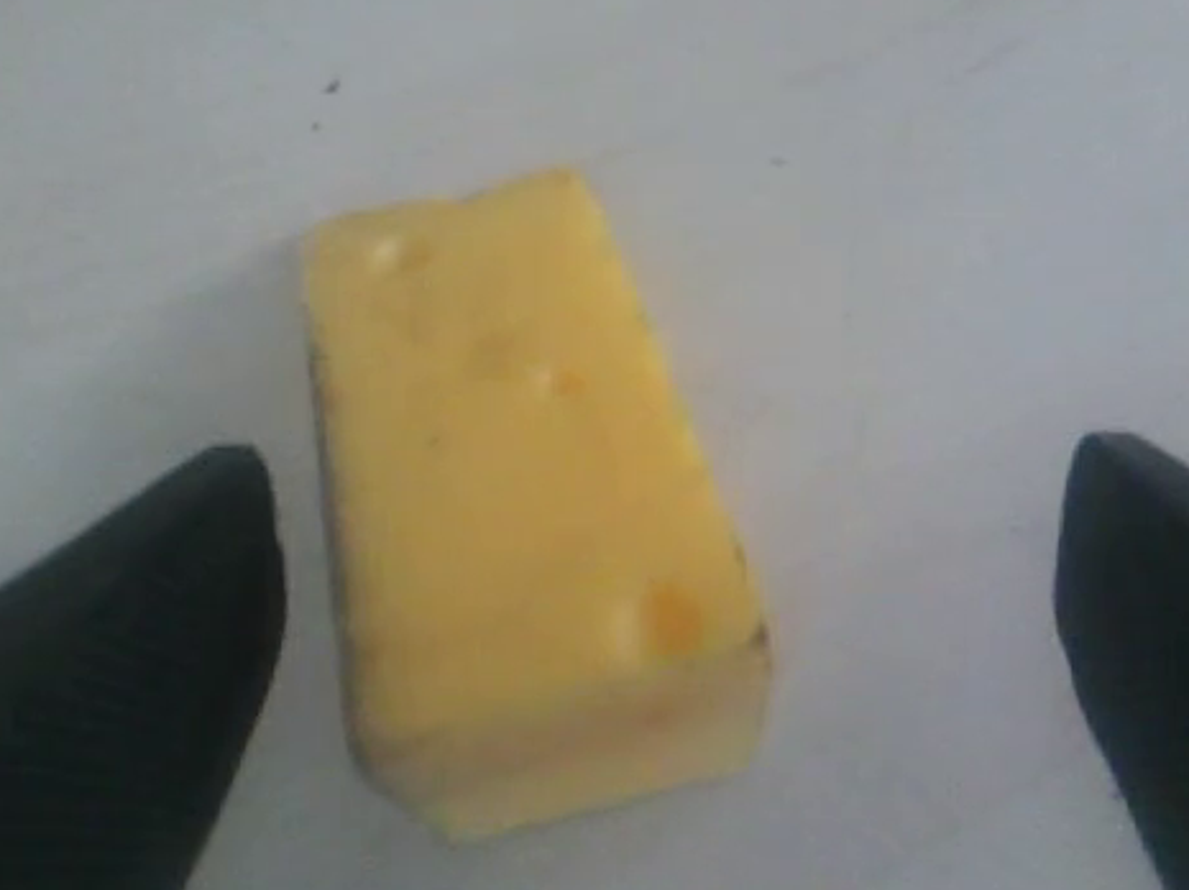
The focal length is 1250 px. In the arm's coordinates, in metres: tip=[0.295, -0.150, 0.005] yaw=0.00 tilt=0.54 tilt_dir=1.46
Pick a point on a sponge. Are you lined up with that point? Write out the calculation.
Sponge: pixel (530, 502)
Going straight down, the gripper lands at: (690, 626)
Error right in the image ≈ -0.015 m
Error up in the image ≈ 0.011 m
Image right, in the arm's axes = (cos(yaw), sin(yaw)) = (cos(0.00), sin(0.00)) = (1.000, 0.000)
Image up, in the arm's axes = (-sin(yaw), cos(yaw)) = (0.000, 1.000)
Move = error right × image right + error up × image up = -0.015 × (1.000, 0.000) + 0.011 × (0.000, 1.000) = (-0.015, 0.011) m
Target = tip + move = (0.295, -0.150) + (-0.015, 0.011) = (0.280, -0.139) m
Length of the move = √((-0.015)² + 0.011²) = 0.019 m
Lined up (within 0.02 m)? 0.019 < 0.02, so yes
